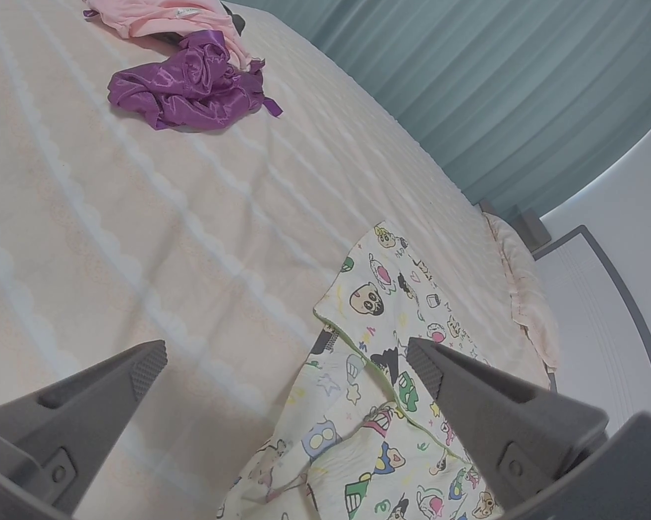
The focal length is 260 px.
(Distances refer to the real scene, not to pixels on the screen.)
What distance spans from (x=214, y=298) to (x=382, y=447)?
0.722 feet

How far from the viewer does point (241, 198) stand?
10.34 inches

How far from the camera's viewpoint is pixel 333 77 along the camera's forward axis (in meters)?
0.81

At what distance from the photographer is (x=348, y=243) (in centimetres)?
35.1

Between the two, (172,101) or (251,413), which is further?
(172,101)

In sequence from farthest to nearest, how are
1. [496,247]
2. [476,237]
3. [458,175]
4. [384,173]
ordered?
[458,175] → [496,247] → [476,237] → [384,173]

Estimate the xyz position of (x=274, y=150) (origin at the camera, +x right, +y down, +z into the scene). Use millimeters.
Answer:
(-72, -159, 345)

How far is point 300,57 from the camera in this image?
0.71 metres

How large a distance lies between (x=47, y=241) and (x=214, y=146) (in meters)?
0.21

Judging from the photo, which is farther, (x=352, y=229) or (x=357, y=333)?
(x=352, y=229)

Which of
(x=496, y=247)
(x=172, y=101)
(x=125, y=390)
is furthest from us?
(x=496, y=247)

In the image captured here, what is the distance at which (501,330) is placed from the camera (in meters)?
0.62

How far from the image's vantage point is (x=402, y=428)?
26.1cm

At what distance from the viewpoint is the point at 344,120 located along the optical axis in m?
0.60

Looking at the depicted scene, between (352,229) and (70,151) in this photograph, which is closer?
(70,151)

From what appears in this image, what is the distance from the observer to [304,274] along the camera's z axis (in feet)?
0.89

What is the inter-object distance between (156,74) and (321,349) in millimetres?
338

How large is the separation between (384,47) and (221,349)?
5.133 ft

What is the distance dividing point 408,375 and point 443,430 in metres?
0.10

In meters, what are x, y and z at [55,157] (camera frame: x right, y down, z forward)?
(-0.231, -0.080, 0.135)

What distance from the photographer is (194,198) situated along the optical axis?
223mm

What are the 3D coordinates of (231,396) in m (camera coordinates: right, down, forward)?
(-0.065, 0.103, 0.172)

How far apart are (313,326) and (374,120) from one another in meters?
0.80
